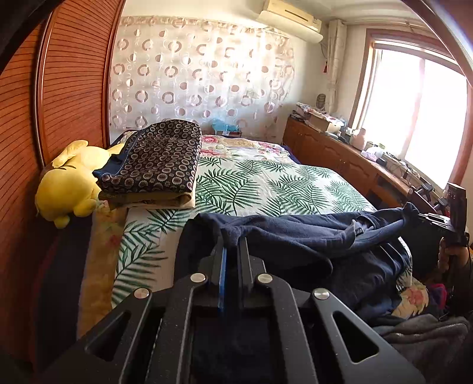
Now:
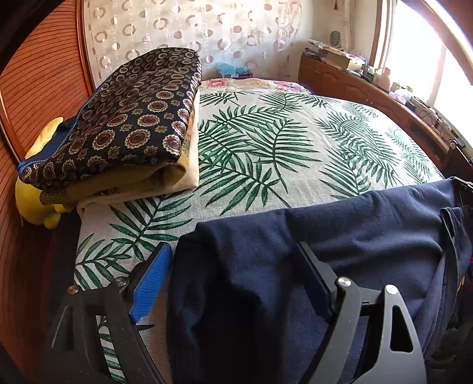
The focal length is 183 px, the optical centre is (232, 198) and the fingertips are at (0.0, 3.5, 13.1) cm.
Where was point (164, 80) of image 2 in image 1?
[182, 150]
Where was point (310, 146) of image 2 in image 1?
[257, 196]
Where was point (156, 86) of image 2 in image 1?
[179, 154]
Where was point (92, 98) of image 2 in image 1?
[134, 145]
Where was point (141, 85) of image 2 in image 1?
[170, 149]
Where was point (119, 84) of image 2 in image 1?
[151, 140]
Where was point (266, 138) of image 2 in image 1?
[232, 190]
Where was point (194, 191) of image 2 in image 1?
[192, 209]
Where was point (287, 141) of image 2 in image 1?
[244, 192]
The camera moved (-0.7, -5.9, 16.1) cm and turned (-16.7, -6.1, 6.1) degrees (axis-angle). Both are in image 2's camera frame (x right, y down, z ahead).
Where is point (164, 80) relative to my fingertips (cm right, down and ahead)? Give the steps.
Same point in image 1: (182, 150)
Lens distortion: too large to triangulate
Depth ≈ 14.7 cm
Right of the camera ≈ -6.9 cm
Down from the camera ≈ -11.9 cm
From the fingertips = (right, down, depth) − fingertips = (-6.9, -11.9, 14.7) − (0.0, 3.5, 13.1) = (-6.9, -15.4, 1.6) cm
If I closed now, would that point be between the fingertips? no
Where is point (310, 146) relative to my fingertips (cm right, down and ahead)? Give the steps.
Same point in image 1: (257, 196)
Lens distortion: too large to triangulate
Depth ≈ 20.1 cm
Right of the camera ≈ 9.5 cm
Down from the camera ≈ -6.4 cm
From the fingertips = (right, down, depth) − fingertips = (9.5, -6.4, 20.1) − (0.0, 3.5, 13.1) = (9.5, -9.9, 7.0) cm
If I closed now, would that point be between the fingertips? no
